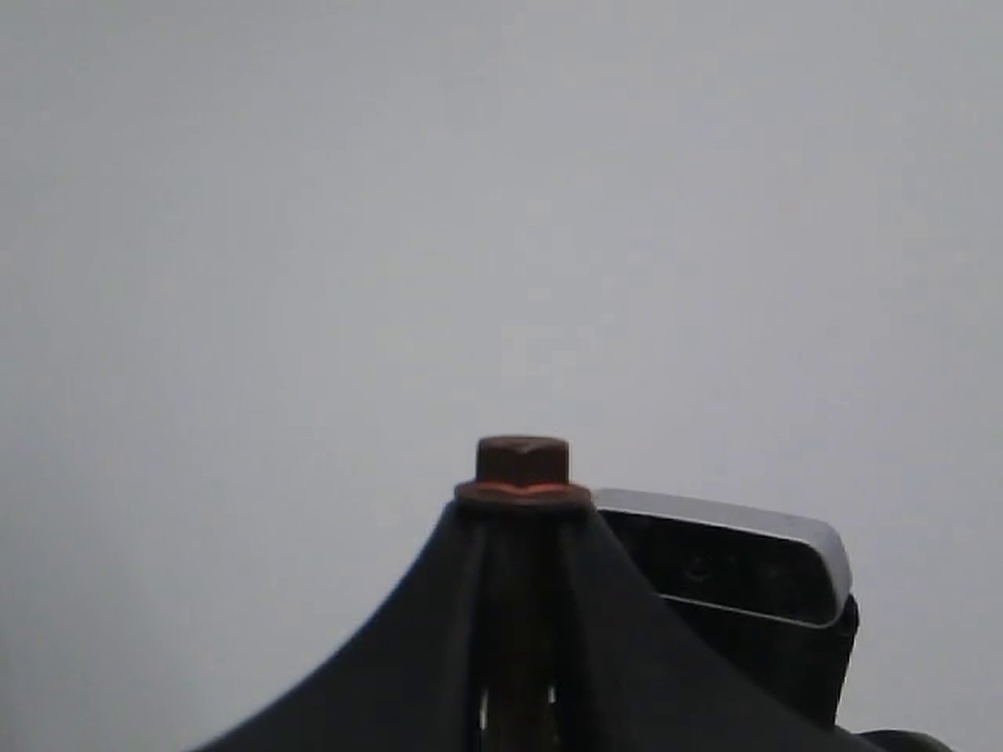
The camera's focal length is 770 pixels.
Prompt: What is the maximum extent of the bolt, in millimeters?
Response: 13

